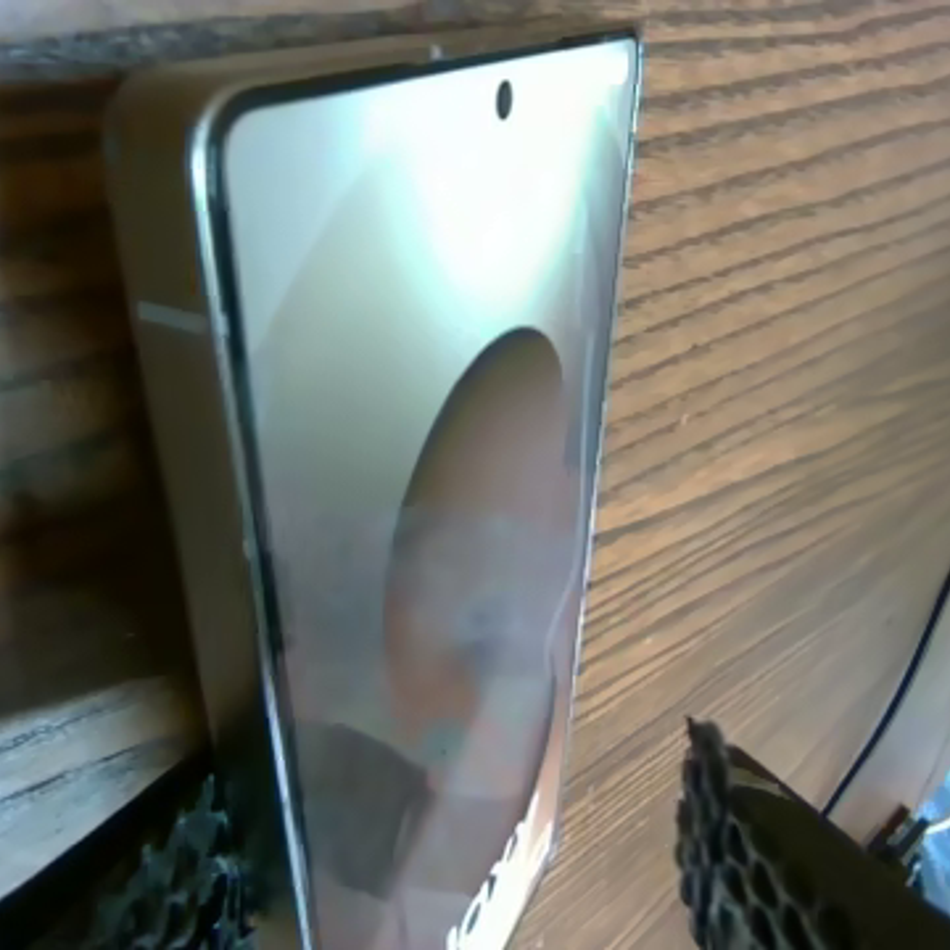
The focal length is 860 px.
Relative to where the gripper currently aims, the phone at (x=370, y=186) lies 0.8 cm left and 6.3 cm up.
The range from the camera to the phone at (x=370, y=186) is 6.9 cm.
